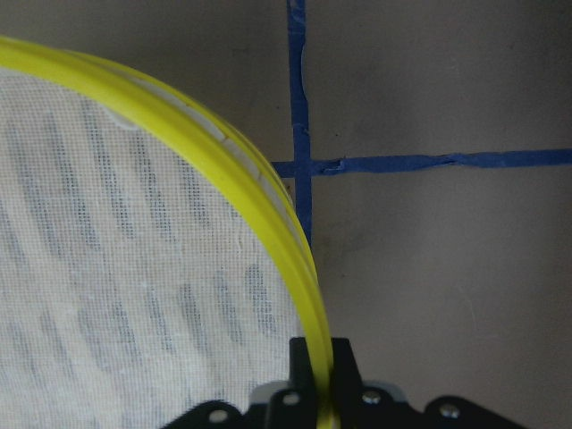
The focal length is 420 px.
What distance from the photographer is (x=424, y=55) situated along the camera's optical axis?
238mm

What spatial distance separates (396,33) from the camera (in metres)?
0.234

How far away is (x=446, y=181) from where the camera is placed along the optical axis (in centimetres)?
25.7

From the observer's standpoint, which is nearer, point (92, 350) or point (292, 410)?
point (292, 410)

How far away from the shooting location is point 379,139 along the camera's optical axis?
0.817 feet

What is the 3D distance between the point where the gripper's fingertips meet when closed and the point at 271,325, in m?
0.023

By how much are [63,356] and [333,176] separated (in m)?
0.168

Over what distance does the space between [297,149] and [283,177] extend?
1.9cm

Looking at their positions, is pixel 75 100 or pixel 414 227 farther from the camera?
pixel 414 227

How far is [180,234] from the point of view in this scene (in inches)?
6.03

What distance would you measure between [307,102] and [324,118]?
0.046 ft

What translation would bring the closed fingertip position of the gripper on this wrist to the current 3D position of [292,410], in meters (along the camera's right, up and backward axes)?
(-0.010, 0.006, 0.052)

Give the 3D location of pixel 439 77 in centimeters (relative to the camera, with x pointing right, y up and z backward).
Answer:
(8.8, 8.0, -24.1)

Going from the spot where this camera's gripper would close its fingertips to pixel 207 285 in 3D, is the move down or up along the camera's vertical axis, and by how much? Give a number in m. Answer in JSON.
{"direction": "up", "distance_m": 0.030}

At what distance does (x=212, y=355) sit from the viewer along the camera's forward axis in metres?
0.167

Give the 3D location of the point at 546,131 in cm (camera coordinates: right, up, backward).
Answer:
(15.6, 5.0, -25.1)

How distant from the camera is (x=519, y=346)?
0.947ft

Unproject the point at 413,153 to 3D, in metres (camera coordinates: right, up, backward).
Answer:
(0.076, 0.037, -0.252)

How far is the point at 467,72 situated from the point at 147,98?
199mm

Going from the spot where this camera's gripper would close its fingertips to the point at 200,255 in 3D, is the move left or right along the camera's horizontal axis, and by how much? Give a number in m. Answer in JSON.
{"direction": "left", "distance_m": 0.044}

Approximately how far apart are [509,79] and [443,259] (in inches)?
4.54

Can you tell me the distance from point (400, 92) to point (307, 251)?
138mm

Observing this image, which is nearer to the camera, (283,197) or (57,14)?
(283,197)

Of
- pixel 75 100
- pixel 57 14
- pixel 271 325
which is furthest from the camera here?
pixel 57 14

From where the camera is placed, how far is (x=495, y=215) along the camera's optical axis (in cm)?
26.4

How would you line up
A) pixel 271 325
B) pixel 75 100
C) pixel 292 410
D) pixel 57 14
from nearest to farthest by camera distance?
pixel 292 410 → pixel 75 100 → pixel 271 325 → pixel 57 14

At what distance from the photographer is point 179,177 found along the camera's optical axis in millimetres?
146
